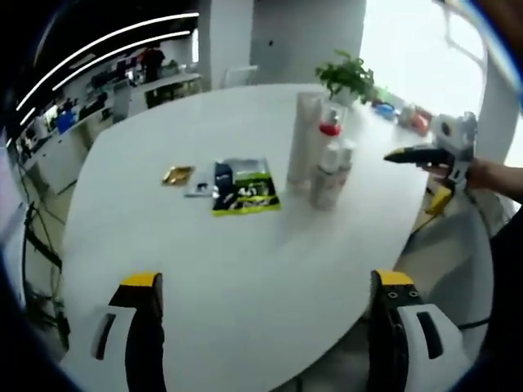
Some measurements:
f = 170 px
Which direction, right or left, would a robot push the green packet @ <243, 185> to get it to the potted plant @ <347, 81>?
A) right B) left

A

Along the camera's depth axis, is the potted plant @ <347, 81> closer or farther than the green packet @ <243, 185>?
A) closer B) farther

B

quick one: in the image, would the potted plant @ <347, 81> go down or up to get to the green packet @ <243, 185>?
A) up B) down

B

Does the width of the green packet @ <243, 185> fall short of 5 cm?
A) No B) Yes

A

